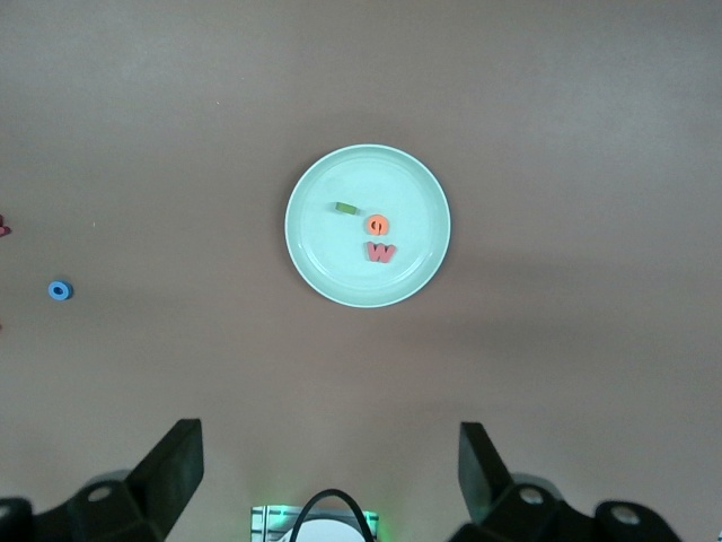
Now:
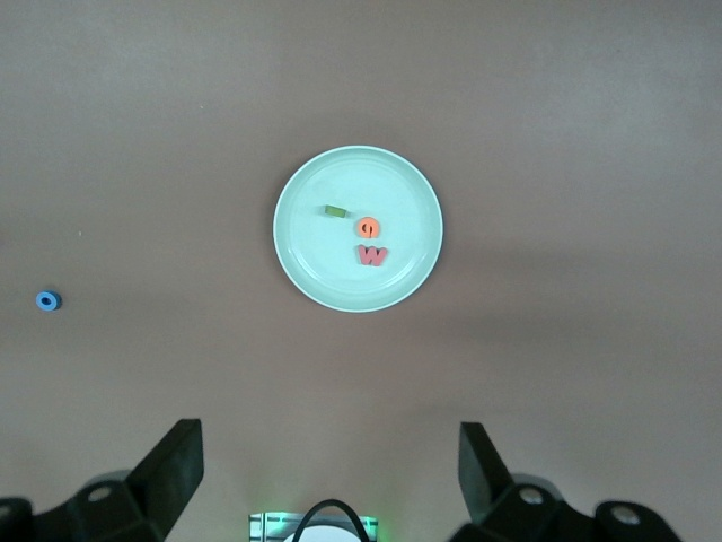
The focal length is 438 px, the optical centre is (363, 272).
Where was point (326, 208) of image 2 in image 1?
[337, 205]
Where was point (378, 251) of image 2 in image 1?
[386, 248]
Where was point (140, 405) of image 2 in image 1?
[147, 397]
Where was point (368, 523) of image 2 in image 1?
[368, 517]
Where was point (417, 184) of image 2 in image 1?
[427, 183]
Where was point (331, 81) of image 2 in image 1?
[345, 81]
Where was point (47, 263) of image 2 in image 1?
[61, 253]
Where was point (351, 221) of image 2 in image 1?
[360, 218]
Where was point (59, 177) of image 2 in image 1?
[75, 169]
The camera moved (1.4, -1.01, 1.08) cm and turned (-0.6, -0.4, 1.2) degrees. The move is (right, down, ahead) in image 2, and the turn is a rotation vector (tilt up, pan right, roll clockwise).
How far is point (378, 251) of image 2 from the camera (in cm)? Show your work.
Same point in image 1: (386, 248)
Lens distortion: small
With the camera's turn undone = (386, 248) rotated by (0.6, 0.4, -1.2) degrees = (389, 243)
Parallax in x = 389 - 378 = 11 px
Pixels from centre = 389 - 363 = 26 px
Depth = (focal length × move right - pixels from centre × move ahead) / parallax = (438 × 1.4 - 26 × 1.08) / 11 = (613.2 - 28.08) / 11 = 585.12 / 11 = 53.2 cm
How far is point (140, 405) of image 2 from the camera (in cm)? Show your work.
Same point in image 1: (147, 397)
Lens distortion: small
With the camera's turn undone = (147, 397) rotated by (0.6, 0.4, -1.2) degrees = (154, 396)
Parallax in x = 154 - 140 = 14 px
Pixels from centre = 154 - 363 = -209 px
Depth = (focal length × move right - pixels from centre × move ahead) / parallax = (438 × 1.4 - (-209) × 1.08) / 14 = (613.2 - (-225.72)) / 14 = 838.92 / 14 = 59.9 cm
